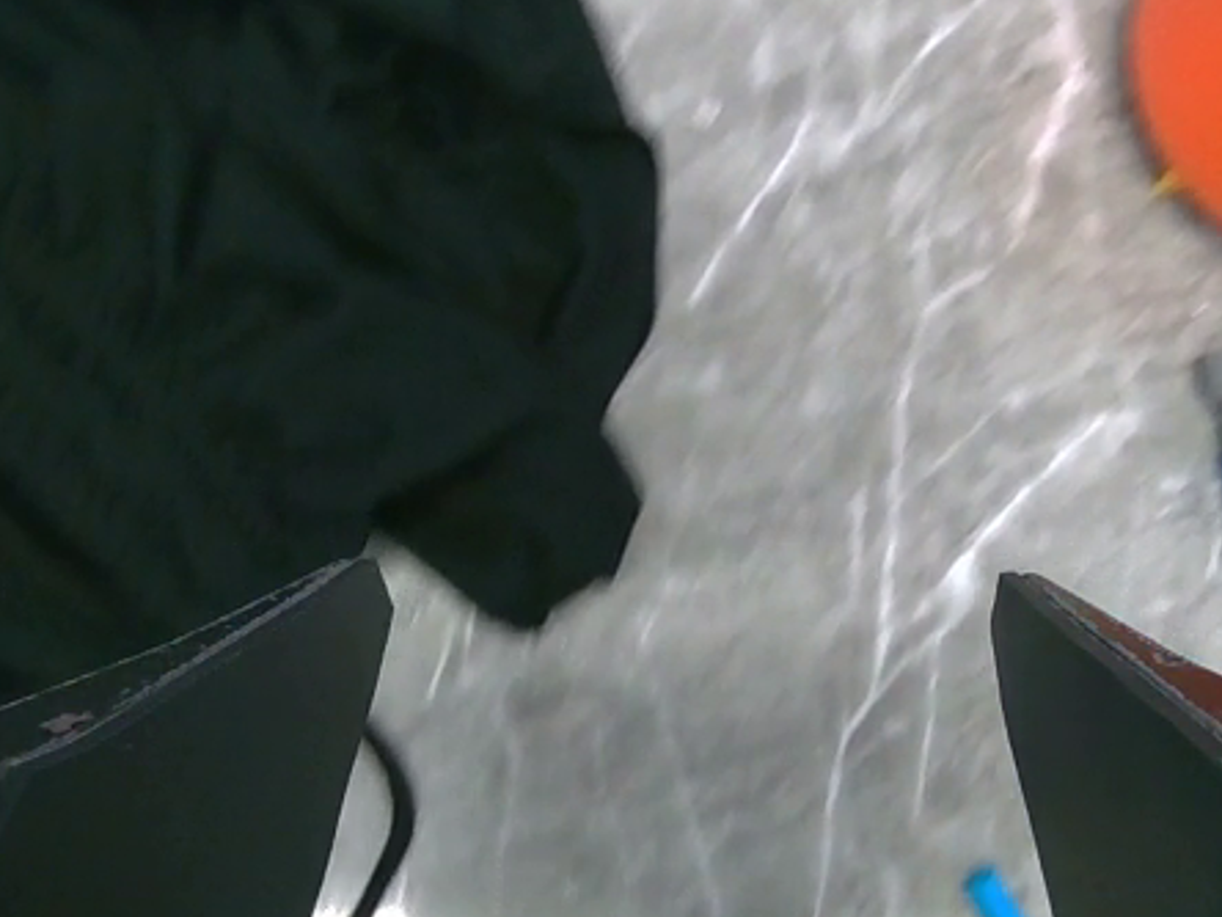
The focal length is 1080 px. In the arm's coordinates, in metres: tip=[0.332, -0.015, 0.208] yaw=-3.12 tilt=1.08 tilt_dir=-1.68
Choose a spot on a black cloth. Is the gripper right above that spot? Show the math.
Black cloth: at (257, 180)
Spot straight below the gripper: (562, 629)
Error right in the picture ≈ -0.089 m
Error up in the picture ≈ 0.112 m
Picture right, in the arm's axes = (cos(yaw), sin(yaw)) = (cos(-3.12), sin(-3.12)) = (-1.000, -0.022)
Picture up, in the arm's axes = (-sin(yaw), cos(yaw)) = (0.022, -1.000)
Move = error right × picture right + error up × picture up = -0.089 × (-1.000, -0.022) + 0.112 × (0.022, -1.000) = (0.091, -0.110) m
New position = tip + move = (0.332, -0.015) + (0.091, -0.110) = (0.423, -0.125) m
Distance to move = √(0.091² + (-0.110)²) = 0.143 m
Lined up (within 0.02 m)? 0.143 ≥ 0.02, so no
